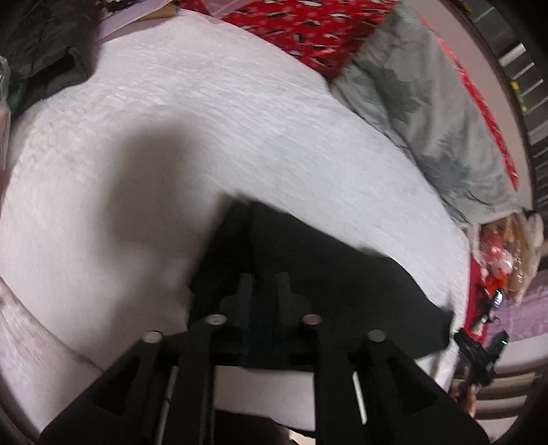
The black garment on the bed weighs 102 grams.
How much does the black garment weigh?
The black garment weighs 102 grams.

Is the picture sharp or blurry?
Somewhat blurry and soft.

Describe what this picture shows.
A black piece of clothing lies on a white-covered bed near a grey pillow and some red patterned fabric, with dark gripper fingers reaching in from the bottom.

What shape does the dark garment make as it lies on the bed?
It is bent into a rough L shape, with one part angled away from the other.

How far off is the white quilted bedspread at pixel (171, 136) from whoever took this picture? [centimetres] Roughly is fine.
19 centimeters or so.

